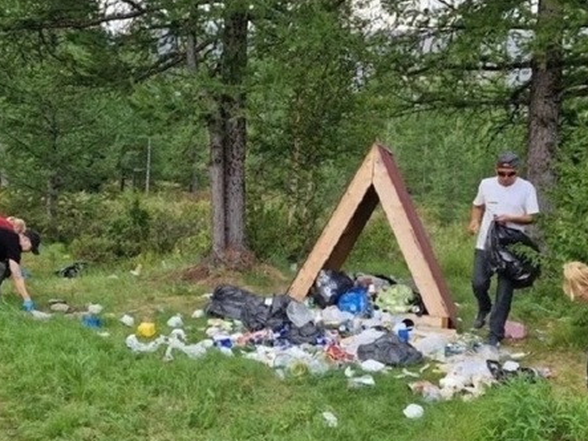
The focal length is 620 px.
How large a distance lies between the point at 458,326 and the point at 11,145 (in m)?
11.8

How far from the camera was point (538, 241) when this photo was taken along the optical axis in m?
7.34

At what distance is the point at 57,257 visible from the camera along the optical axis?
1135cm

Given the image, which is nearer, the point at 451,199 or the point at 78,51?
the point at 78,51

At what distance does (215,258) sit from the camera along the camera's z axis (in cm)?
835

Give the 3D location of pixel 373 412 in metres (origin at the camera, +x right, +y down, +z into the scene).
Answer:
(0.52, 1.25, 3.99)

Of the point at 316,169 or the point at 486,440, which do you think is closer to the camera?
the point at 486,440

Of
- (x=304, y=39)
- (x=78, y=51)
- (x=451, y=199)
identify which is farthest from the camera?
(x=451, y=199)

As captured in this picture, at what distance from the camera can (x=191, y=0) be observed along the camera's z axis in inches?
261

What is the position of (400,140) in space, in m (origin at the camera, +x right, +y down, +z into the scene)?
(4.15, -3.13, 24.77)

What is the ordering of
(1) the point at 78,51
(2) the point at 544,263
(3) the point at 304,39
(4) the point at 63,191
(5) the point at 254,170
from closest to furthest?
(2) the point at 544,263
(3) the point at 304,39
(1) the point at 78,51
(5) the point at 254,170
(4) the point at 63,191

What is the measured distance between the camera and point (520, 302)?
7.03 m

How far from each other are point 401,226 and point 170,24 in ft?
12.4

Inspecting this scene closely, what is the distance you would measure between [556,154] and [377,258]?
3.35m

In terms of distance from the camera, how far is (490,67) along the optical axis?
786 cm

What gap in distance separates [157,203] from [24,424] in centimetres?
1217

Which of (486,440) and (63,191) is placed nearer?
(486,440)

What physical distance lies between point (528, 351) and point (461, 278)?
11.4ft

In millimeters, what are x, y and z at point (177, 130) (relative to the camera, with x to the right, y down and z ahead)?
(-1451, -1101, 7659)

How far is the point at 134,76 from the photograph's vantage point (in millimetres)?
8119

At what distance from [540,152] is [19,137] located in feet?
37.2

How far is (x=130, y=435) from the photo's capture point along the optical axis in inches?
140

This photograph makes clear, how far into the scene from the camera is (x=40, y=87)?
12.1 m
